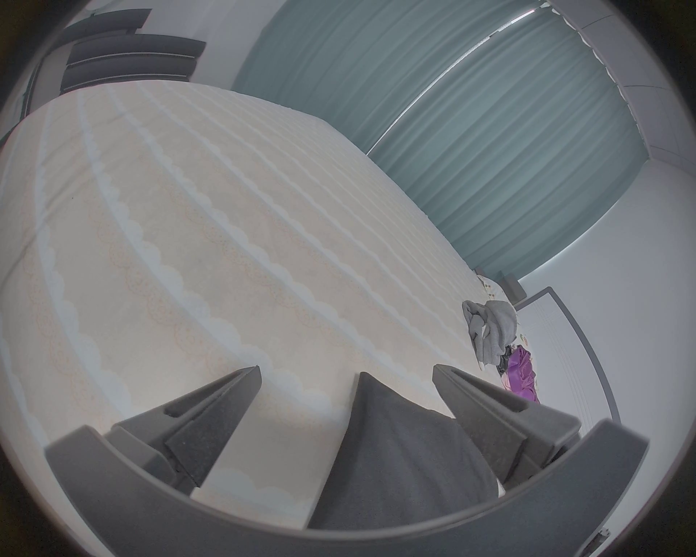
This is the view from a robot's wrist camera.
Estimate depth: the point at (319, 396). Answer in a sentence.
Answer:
From the viewpoint of this photo, the point at (319, 396) is 13.2 centimeters away.
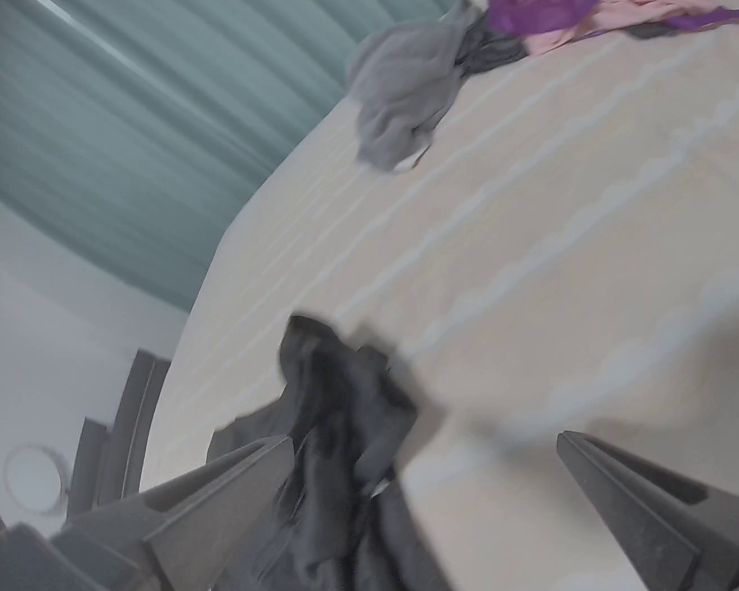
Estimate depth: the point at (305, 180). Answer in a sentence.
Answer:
From the viewpoint of this photo, the point at (305, 180) is 64.4 centimeters away.
